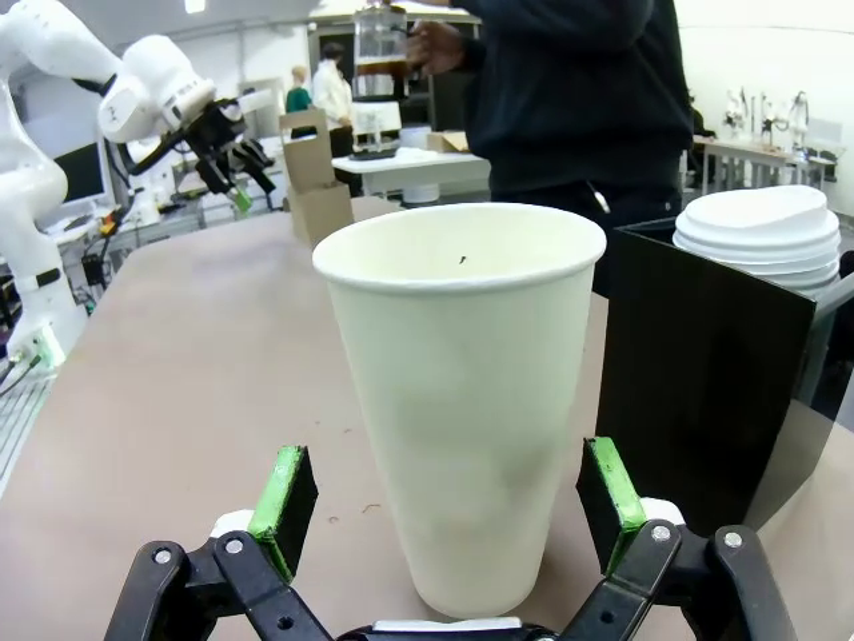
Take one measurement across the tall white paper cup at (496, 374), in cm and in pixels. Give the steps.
Physical span ≈ 13.6 cm
Edge pixels: (444, 206), (547, 536)
Apparent span = √((547 - 444)² + (536 - 206)²) = 346 px
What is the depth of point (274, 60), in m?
5.63
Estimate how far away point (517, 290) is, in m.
0.11
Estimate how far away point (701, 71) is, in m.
5.32
